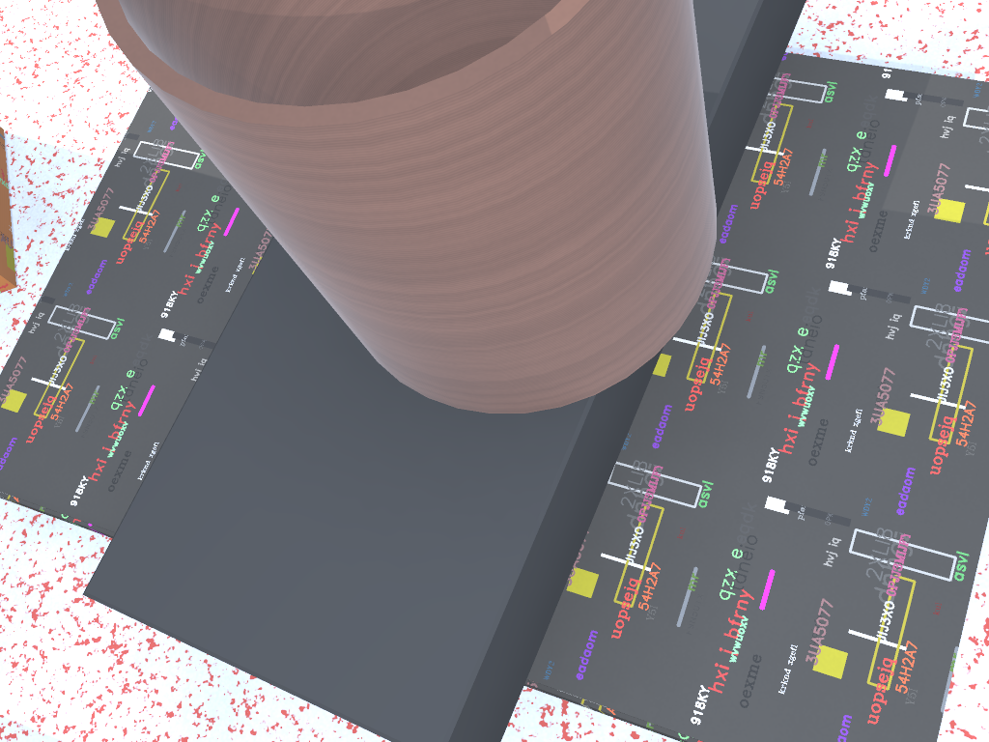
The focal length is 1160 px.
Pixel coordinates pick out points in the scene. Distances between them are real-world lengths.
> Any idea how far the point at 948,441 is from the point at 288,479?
14.0 centimeters
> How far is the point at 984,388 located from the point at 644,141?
About 12.0 centimeters.
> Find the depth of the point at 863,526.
I'd say 24.4 centimeters.
